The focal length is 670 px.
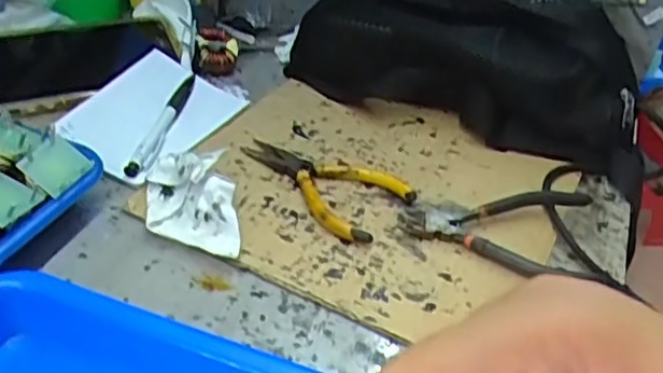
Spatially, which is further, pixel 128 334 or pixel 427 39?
pixel 427 39

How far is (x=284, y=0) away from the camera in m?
0.668

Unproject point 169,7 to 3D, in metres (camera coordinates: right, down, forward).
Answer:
(-0.146, -0.162, 0.605)

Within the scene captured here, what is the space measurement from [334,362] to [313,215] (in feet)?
0.372

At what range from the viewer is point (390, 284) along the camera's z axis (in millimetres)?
401

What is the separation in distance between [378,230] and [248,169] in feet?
0.352

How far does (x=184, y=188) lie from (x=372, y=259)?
0.130 metres

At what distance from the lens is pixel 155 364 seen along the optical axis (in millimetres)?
324

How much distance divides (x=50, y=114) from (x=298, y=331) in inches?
11.16

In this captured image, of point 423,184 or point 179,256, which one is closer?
point 179,256

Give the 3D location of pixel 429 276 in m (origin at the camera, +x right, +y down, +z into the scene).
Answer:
(0.060, 0.055, 0.408)

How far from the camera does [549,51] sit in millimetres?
486

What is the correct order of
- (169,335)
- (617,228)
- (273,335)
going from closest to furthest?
1. (169,335)
2. (273,335)
3. (617,228)

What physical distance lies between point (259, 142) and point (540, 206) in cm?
20.7

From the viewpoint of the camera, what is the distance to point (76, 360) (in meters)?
0.328

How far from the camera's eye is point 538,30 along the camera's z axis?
489 millimetres

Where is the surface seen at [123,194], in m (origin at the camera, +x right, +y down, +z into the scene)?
(-0.140, 0.005, 0.450)

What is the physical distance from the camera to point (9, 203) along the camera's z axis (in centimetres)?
36.1

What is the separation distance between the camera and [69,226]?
0.419 meters

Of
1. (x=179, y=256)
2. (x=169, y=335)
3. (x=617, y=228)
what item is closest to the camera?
(x=169, y=335)

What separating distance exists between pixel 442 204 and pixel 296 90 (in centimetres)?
18.6

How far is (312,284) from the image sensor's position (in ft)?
1.298
